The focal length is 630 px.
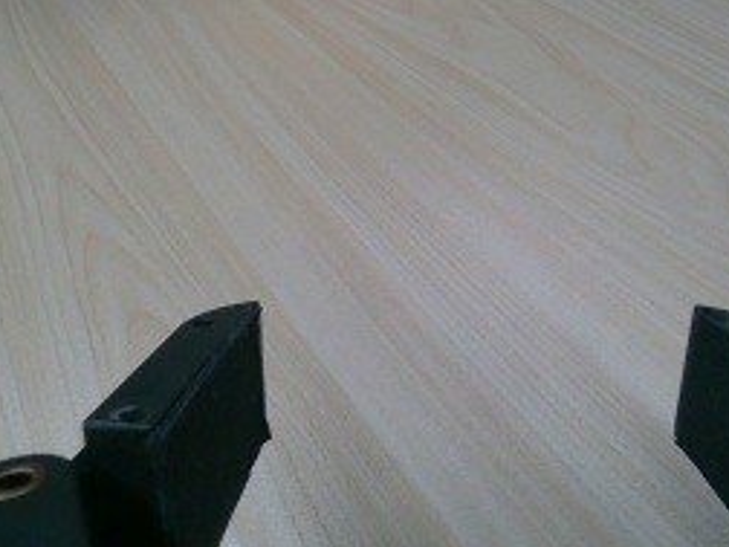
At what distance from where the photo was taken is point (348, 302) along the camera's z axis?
0.18 m

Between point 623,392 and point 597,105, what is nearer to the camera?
point 623,392

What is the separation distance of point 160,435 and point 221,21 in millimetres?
282

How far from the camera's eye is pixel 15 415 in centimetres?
17.1

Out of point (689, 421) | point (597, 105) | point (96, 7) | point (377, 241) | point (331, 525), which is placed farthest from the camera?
point (96, 7)

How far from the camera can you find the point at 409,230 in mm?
201

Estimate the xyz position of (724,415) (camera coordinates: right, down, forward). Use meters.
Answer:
(0.051, 0.020, 0.085)

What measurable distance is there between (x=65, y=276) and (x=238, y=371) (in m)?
0.14

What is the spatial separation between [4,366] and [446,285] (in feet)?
0.42

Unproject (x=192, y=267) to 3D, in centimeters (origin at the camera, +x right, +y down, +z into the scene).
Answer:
(-5.3, -0.2, 20.1)

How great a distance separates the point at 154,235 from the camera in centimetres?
21.3

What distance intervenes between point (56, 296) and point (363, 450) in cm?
11.1

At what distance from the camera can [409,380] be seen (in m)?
0.17

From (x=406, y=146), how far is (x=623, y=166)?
0.08 metres

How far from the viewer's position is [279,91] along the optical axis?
263 mm

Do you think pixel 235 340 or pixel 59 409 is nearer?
pixel 235 340

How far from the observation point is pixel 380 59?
0.27m

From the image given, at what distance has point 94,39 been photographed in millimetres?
309

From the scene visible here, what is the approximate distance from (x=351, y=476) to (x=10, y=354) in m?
0.11

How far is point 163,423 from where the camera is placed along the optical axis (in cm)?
6.7

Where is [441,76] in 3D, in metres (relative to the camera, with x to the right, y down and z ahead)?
(0.032, -0.080, 0.258)

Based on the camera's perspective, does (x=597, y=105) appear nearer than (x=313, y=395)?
No

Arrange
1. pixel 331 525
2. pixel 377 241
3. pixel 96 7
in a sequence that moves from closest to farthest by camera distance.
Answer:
pixel 331 525
pixel 377 241
pixel 96 7
